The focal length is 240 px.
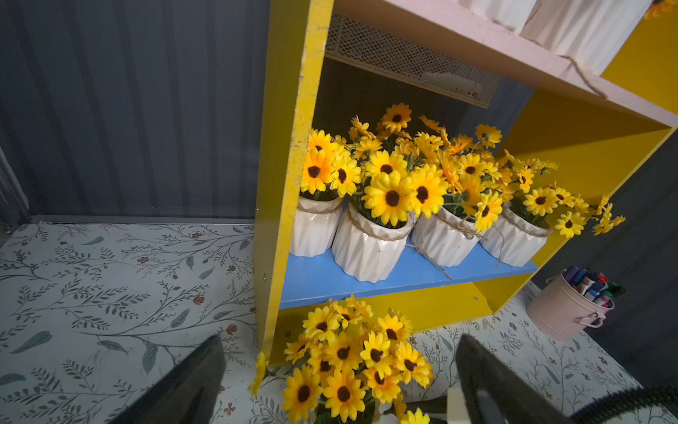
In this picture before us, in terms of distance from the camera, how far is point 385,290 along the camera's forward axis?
1.022ft

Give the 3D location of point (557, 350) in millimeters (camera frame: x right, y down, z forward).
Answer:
(461, 273, 498)

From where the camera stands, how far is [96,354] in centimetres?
29.4

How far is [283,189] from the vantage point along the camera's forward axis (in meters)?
0.182

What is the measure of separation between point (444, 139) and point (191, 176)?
0.483m

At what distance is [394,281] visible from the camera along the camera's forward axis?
1.058ft

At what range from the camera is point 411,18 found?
158 millimetres

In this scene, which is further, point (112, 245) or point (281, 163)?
point (112, 245)

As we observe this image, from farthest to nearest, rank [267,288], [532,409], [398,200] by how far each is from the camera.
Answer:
[267,288] > [398,200] > [532,409]

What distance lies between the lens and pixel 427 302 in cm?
48.6

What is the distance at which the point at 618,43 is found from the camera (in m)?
0.209

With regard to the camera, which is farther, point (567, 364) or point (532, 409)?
point (567, 364)

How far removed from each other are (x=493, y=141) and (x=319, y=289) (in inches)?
12.74

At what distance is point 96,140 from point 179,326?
0.337 metres

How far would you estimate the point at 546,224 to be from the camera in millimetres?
403

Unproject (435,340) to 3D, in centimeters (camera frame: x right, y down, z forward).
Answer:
(17.7, 22.2, 43.7)

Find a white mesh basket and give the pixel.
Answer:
(404, 62)

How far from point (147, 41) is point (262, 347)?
45.1 centimetres
